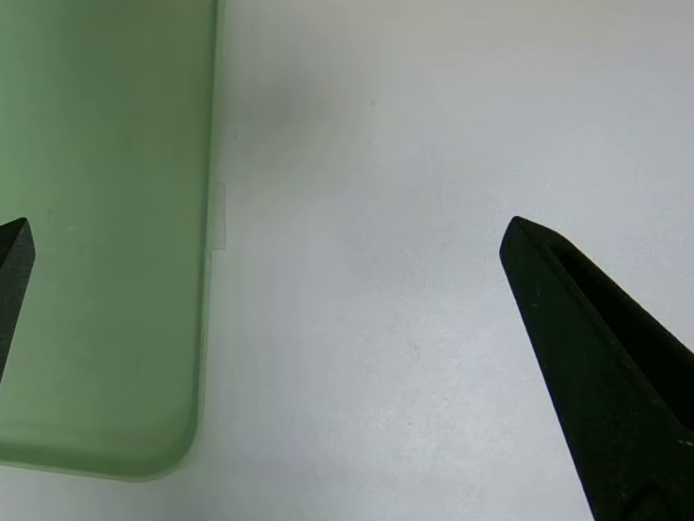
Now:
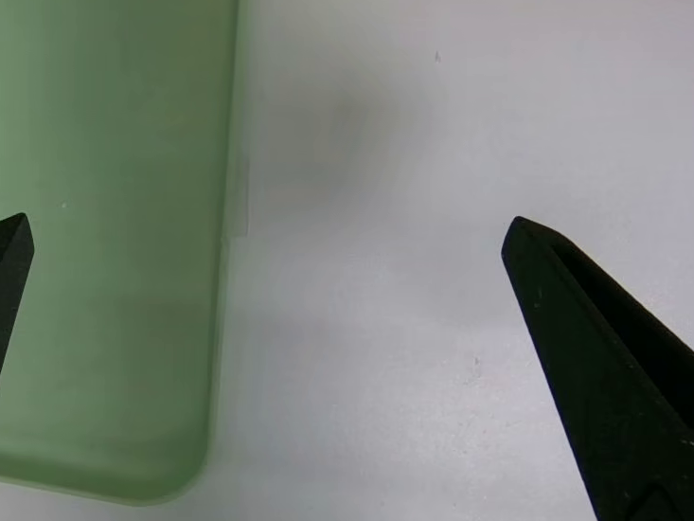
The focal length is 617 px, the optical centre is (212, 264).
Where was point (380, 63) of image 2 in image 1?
[328, 107]
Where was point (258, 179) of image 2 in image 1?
[233, 202]
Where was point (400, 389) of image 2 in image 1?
[355, 372]
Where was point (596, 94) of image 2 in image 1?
[496, 129]
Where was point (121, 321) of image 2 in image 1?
[121, 324]
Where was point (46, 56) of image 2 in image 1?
[56, 104]
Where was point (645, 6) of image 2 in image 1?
[528, 61]
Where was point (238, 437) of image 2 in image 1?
[222, 419]
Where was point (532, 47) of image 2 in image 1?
[446, 93]
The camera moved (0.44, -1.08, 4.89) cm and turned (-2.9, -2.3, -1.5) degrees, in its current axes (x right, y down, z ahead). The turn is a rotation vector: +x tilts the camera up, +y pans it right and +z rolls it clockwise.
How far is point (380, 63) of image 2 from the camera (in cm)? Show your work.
Same point in image 1: (328, 107)
Lens distortion: small
Without the rotation = (328, 107) rotated by (2.9, 2.3, 1.5) degrees = (360, 75)
Disparity in x = 360 - 380 = -20 px
Pixels from centre = 360 - 212 = 148 px
Depth = (focal length × move right - pixels from centre × move ahead) / disparity = (617 × 0.44 - 148 × 4.89) / (-20) = (271.48 - 723.72) / (-20) = -452.24 / (-20) = 22.6 cm
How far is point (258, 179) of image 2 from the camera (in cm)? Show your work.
Same point in image 1: (233, 202)
Lens distortion: small
Without the rotation = (233, 202) rotated by (2.9, 2.3, 1.5) degrees = (260, 171)
Disparity in y = 171 - 179 = -8 px, too small to triangulate
Estimated depth ≈ 23.2 cm
